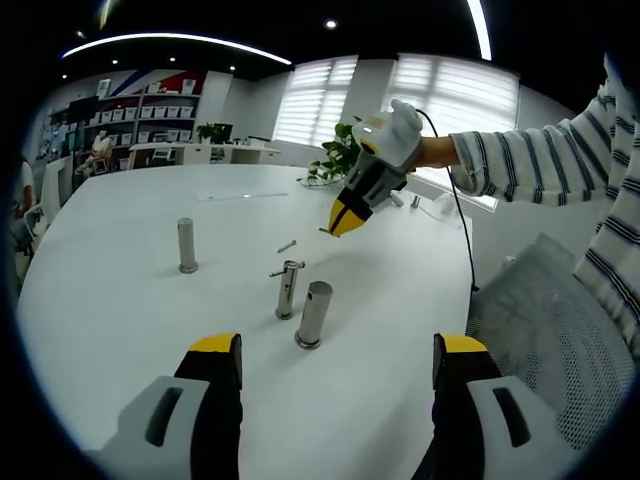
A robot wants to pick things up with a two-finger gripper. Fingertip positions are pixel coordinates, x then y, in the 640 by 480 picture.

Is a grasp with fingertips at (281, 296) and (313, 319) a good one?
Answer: No

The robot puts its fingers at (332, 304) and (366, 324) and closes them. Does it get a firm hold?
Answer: No

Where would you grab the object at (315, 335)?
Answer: [[290, 309], [336, 321]]

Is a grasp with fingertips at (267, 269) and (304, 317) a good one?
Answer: No

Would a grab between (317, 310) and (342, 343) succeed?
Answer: No

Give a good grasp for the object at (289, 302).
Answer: [[278, 278], [294, 305]]

